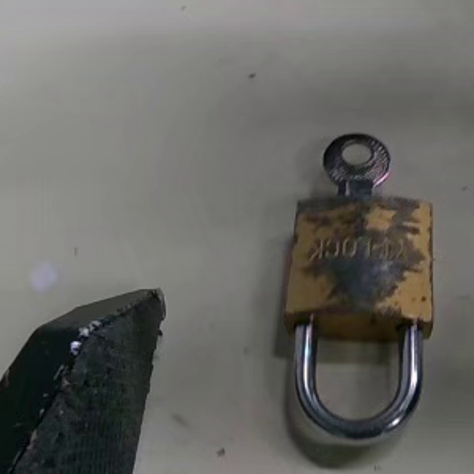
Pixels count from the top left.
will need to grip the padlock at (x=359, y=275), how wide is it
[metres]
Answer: 0.022 m
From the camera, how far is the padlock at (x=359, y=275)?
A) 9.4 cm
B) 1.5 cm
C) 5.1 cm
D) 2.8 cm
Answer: A) 9.4 cm
